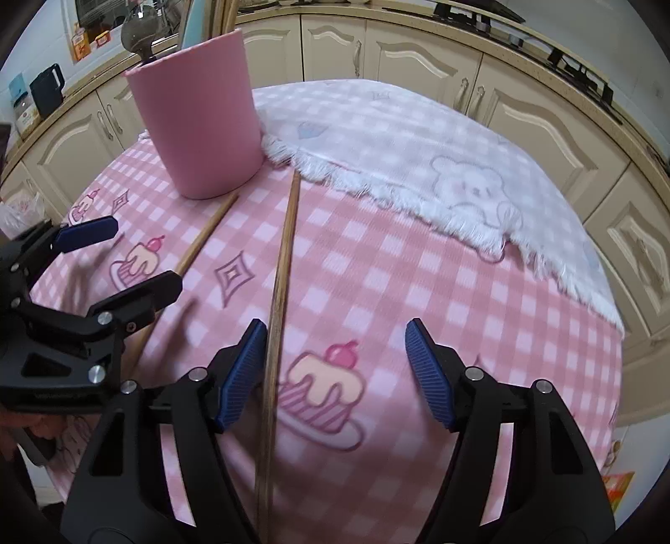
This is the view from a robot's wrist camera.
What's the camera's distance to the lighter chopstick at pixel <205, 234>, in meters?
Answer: 0.152
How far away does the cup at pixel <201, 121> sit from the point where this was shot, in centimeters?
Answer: 12.2
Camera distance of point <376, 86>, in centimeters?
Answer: 26.5
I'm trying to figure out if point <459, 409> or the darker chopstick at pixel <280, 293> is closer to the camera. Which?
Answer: point <459, 409>
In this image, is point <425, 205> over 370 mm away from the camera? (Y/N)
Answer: N
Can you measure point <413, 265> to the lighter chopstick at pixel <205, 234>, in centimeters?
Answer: 13.0
